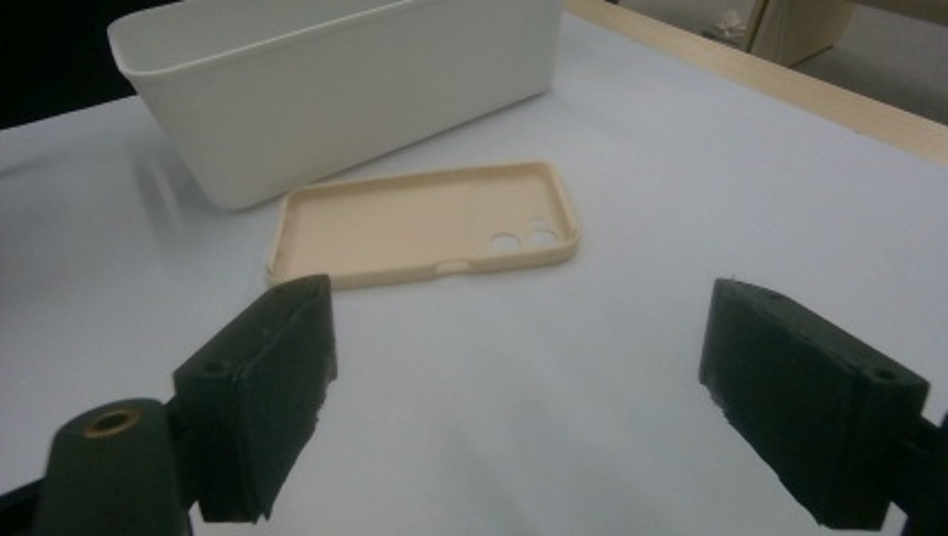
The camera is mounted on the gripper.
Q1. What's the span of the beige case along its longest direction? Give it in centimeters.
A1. 17.1 cm.

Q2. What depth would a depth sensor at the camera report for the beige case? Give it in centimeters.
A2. 28.4 cm.

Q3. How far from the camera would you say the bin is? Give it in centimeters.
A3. 28.1 cm.

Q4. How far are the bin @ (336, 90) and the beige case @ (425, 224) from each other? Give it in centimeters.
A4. 9.4 cm.

